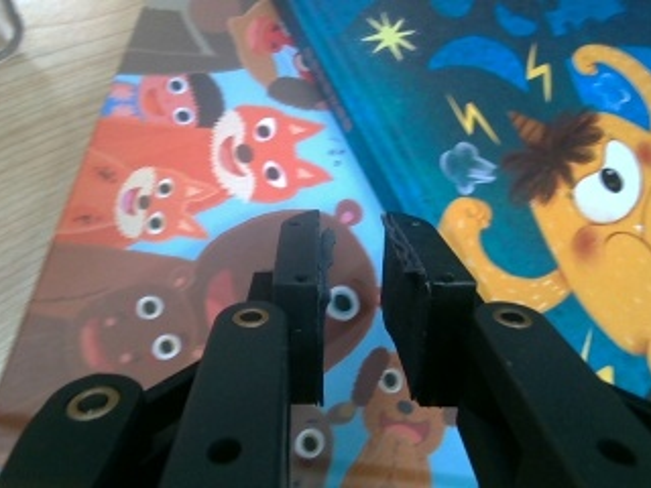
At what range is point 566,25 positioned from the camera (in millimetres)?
161

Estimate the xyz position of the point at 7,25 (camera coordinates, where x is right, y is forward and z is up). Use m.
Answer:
(-0.099, 0.133, 0.068)

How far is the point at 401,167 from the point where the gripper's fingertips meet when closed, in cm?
2.9

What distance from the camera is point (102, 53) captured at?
0.139 m

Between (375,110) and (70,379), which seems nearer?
(70,379)

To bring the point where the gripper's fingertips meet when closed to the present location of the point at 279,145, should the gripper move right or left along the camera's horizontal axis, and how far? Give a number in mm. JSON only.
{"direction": "left", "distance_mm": 18}

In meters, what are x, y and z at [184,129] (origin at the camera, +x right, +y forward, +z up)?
(-0.038, 0.116, 0.031)

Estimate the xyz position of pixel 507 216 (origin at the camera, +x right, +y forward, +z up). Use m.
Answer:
(0.051, 0.125, 0.008)

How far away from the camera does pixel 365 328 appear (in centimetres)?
11.2

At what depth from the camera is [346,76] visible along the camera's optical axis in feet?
0.415

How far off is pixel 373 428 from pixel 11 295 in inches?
3.83

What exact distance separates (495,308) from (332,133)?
0.243 feet

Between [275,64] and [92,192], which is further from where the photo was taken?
[275,64]

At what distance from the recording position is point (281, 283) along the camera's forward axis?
0.241ft

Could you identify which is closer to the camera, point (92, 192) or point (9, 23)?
point (92, 192)

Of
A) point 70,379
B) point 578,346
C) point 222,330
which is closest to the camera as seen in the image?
point 222,330

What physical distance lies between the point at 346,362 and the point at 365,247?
3.1 centimetres

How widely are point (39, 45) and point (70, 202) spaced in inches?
2.69

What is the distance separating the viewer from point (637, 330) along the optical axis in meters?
0.124

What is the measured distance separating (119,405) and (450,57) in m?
0.133

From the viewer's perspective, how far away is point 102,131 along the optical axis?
11.0 cm

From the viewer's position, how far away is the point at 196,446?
0.048 meters

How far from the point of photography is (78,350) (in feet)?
0.303

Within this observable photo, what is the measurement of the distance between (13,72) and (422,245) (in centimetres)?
13.2

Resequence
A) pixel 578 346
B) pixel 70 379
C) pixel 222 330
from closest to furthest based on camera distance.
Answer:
pixel 222 330 < pixel 70 379 < pixel 578 346

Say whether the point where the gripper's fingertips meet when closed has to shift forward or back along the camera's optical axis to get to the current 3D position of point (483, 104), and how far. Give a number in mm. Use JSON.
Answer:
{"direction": "forward", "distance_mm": 25}

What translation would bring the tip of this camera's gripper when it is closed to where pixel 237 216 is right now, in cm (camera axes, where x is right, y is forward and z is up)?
(-2.8, 0.0, 0.9)
